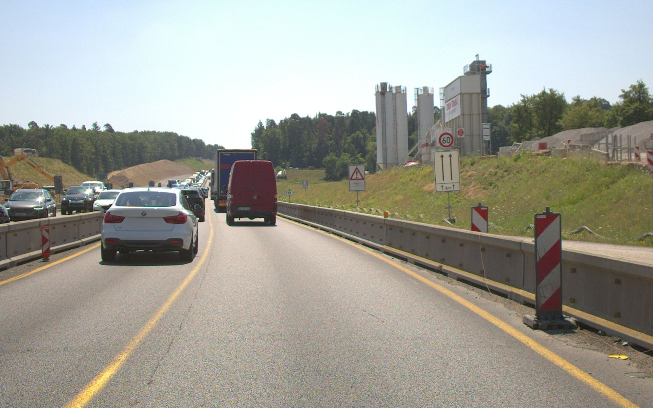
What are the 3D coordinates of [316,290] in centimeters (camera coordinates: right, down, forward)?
(-12, 132, 1707)

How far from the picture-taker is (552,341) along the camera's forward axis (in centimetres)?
1149

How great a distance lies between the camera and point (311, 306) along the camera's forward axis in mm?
14832

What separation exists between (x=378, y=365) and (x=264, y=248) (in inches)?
720

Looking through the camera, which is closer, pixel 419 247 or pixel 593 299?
pixel 593 299

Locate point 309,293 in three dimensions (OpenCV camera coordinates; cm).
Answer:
(-21, 131, 1637)

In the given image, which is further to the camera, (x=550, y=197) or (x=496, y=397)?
(x=550, y=197)

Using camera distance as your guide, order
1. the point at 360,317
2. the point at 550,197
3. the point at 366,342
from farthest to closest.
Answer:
the point at 550,197
the point at 360,317
the point at 366,342

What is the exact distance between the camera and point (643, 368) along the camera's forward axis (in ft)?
31.9

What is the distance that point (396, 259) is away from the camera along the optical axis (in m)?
24.2

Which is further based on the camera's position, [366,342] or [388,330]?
[388,330]

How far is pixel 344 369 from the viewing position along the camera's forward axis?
9.82 meters

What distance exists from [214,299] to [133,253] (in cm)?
735

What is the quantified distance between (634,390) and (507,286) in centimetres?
742

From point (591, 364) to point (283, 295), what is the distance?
709cm

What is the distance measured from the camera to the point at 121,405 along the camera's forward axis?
8.06 metres

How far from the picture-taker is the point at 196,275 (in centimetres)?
1968

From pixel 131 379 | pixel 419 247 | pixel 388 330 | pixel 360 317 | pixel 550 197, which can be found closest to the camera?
pixel 131 379

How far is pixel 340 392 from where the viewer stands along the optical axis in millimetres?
8669

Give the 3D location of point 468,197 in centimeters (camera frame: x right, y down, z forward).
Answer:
(859, -13, 6939)

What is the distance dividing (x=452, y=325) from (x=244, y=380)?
4.08m

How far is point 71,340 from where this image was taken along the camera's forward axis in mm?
11473

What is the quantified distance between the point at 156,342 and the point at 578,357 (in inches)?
158
